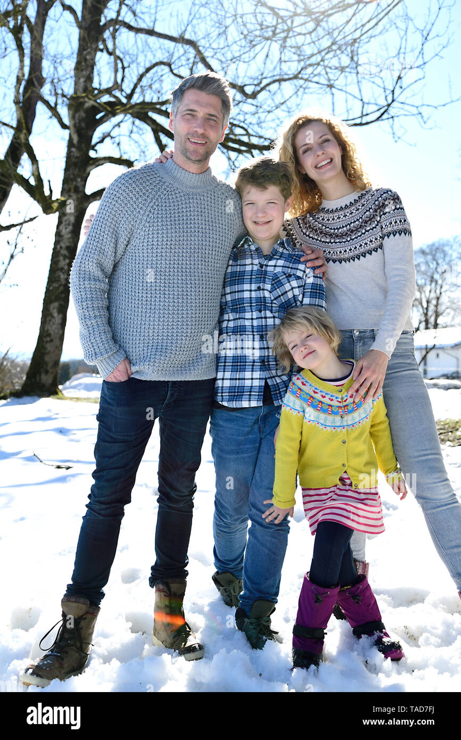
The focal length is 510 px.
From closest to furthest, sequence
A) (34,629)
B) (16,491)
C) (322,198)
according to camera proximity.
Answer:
(34,629) < (322,198) < (16,491)

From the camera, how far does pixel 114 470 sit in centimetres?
199

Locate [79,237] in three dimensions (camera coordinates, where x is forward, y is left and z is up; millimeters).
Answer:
(7992, 2360, 2070)

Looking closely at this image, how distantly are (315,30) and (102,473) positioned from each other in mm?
4632

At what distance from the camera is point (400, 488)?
2.11m

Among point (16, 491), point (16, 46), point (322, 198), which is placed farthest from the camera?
point (16, 46)

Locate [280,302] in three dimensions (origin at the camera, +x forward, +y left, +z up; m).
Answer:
(2.17, -0.21, 0.28)

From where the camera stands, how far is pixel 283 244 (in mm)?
2248

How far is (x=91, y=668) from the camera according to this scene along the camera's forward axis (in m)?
1.82

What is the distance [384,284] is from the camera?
2150 millimetres

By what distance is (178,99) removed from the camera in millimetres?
2131

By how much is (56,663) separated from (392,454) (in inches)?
58.0

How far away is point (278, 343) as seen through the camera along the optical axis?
6.80 ft

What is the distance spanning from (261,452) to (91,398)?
6.63m

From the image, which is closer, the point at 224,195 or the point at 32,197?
the point at 224,195

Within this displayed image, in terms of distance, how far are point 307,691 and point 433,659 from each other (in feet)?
1.69

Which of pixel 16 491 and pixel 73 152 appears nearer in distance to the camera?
pixel 16 491

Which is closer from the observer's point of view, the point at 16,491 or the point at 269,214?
the point at 269,214

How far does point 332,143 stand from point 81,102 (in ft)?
22.6

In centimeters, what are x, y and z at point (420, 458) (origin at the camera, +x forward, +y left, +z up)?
(204, -76, -35)

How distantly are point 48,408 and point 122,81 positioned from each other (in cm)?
483

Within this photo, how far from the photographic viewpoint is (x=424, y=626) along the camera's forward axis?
82.4 inches

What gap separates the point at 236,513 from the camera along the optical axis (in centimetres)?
225
